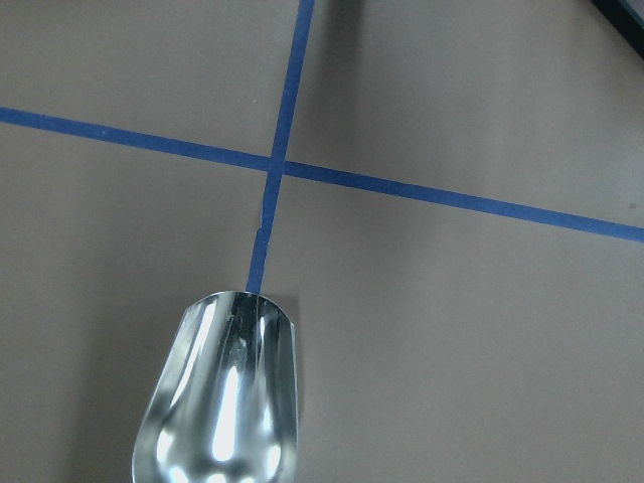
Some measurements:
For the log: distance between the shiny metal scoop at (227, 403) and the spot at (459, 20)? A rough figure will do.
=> 30 centimetres
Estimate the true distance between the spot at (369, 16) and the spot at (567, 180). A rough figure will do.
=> 18 centimetres
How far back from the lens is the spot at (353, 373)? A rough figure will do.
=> 32 centimetres
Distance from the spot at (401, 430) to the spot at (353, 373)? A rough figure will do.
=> 5 centimetres
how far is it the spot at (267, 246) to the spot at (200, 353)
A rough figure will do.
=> 8 centimetres
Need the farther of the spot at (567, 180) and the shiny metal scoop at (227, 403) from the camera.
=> the spot at (567, 180)
